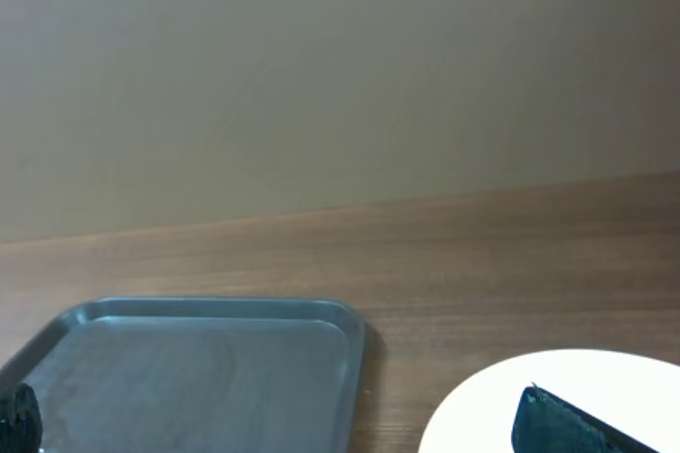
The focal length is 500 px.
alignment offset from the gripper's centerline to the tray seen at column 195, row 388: Left: 6 cm, down: 19 cm.
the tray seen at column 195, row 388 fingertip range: 30 cm.
